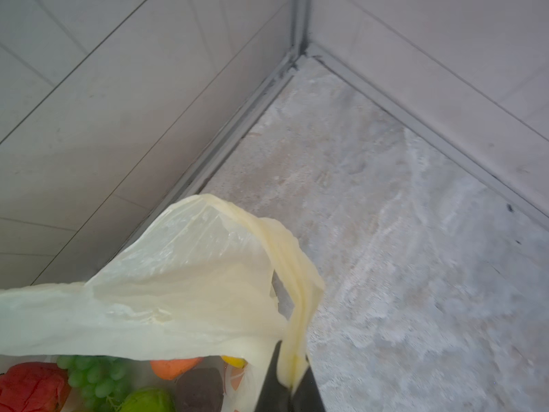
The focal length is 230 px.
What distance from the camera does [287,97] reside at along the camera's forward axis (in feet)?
1.236

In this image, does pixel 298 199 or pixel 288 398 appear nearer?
pixel 288 398

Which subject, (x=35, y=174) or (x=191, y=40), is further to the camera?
(x=191, y=40)

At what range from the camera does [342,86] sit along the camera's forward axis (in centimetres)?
37.7

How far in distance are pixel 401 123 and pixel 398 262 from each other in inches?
8.05

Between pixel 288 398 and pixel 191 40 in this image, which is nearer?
pixel 288 398

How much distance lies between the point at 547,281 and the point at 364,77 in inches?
15.49

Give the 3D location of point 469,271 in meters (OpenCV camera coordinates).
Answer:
(0.283, 0.088, 0.314)

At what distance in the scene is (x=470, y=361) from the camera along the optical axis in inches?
11.50

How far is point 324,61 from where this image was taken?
39.0 cm

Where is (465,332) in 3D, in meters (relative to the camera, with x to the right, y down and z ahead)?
(0.266, 0.165, 0.299)

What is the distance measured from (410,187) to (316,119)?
0.173 meters

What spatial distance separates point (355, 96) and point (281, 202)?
0.201 metres

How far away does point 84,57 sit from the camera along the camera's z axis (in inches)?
8.18

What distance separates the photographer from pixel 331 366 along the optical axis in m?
0.299

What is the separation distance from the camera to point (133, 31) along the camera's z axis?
22.4cm

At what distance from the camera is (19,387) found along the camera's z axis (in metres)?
0.255

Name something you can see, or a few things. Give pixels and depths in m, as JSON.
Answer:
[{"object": "glossy red fruit", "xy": [24, 388], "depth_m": 0.257}]
